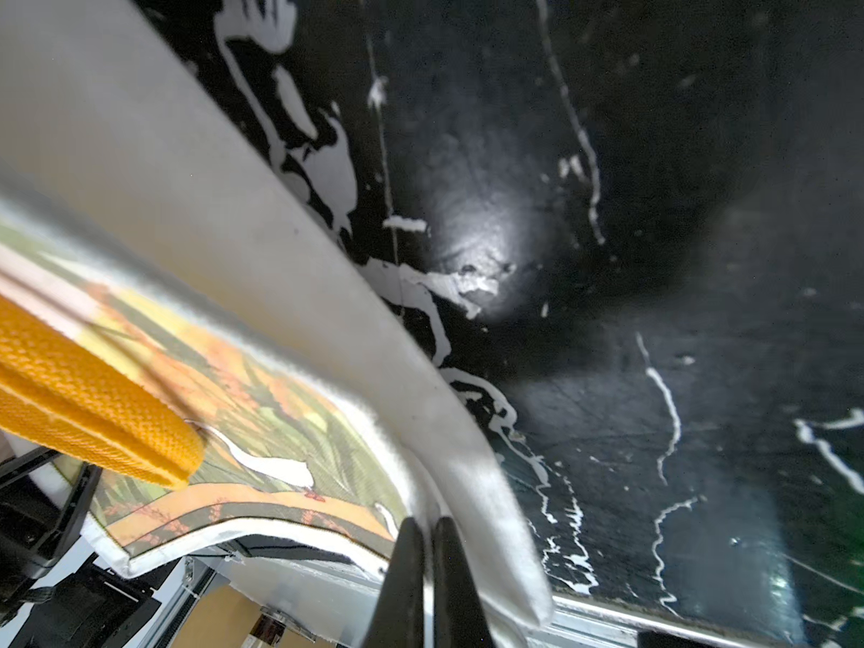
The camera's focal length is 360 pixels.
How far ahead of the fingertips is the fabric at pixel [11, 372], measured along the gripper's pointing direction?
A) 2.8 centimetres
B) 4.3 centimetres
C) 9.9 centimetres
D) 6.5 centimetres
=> A
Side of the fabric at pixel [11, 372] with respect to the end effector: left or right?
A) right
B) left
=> B
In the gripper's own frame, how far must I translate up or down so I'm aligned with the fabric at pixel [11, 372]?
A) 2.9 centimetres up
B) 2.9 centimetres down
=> A
